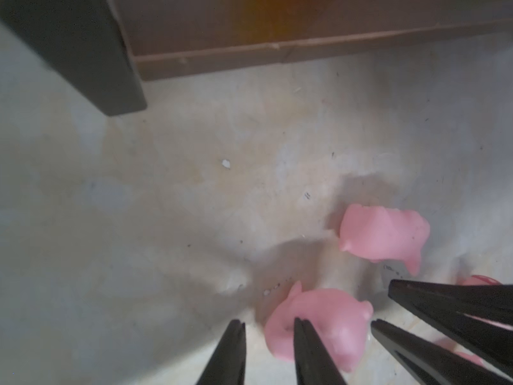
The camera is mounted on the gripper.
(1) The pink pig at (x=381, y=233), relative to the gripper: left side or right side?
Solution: right
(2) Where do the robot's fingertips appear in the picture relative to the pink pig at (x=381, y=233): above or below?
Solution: below
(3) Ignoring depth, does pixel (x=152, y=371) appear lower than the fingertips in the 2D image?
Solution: yes
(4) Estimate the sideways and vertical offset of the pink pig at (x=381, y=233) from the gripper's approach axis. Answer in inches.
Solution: 2.2 to the right, 1.2 up
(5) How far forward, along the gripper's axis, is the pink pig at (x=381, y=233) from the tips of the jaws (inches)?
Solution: 0.8
